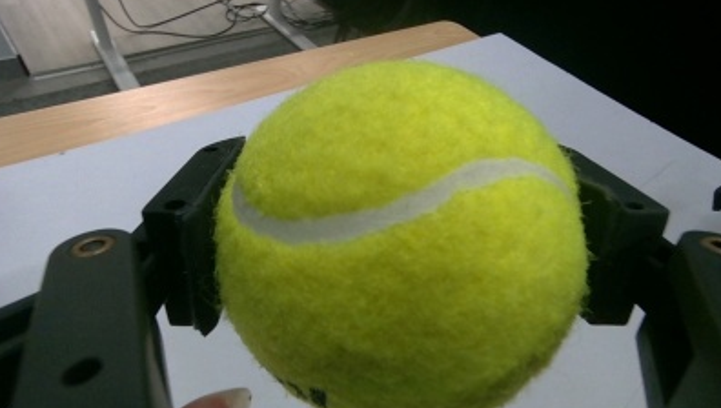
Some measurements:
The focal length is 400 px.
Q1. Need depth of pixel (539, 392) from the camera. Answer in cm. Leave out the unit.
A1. 25.0

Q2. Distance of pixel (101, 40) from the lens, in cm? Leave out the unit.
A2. 155.1

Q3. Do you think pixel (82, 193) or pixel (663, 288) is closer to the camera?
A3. pixel (663, 288)

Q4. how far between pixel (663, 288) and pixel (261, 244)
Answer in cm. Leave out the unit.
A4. 7.3

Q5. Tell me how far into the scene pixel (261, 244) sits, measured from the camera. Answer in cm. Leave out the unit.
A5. 6.4

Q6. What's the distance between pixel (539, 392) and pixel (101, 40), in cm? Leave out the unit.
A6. 190.1

